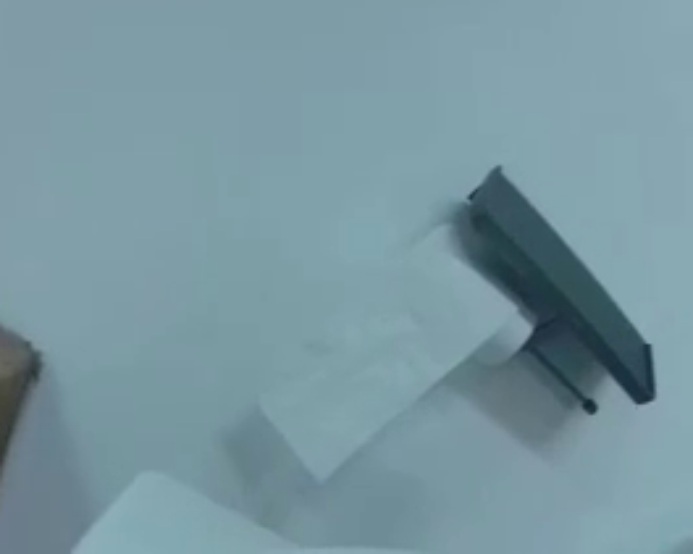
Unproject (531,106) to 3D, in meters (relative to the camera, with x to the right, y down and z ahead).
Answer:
(0.194, -0.198, 0.412)

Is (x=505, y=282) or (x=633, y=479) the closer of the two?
(x=505, y=282)

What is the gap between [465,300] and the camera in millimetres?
324

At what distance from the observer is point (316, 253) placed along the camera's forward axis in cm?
39.3

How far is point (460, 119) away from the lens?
0.41 m

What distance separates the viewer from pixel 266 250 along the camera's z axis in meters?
0.39

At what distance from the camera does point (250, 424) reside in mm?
384

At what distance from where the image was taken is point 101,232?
0.38 metres

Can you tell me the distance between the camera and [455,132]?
0.41 meters

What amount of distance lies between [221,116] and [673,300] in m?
0.57

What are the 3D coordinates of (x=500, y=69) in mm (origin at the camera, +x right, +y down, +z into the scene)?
(156, -234, 411)

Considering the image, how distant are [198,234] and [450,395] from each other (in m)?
0.30

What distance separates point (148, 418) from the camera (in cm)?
38.0

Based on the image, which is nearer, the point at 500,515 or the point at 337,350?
the point at 337,350

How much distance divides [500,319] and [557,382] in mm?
168

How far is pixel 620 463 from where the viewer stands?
1.353 ft

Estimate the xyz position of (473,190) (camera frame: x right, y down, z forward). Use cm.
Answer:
(12.7, -9.3, 40.3)

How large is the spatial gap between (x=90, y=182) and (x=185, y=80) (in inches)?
5.19

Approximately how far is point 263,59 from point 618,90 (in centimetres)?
40.4

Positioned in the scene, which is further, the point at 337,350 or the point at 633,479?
the point at 633,479

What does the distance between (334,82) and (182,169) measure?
166 millimetres
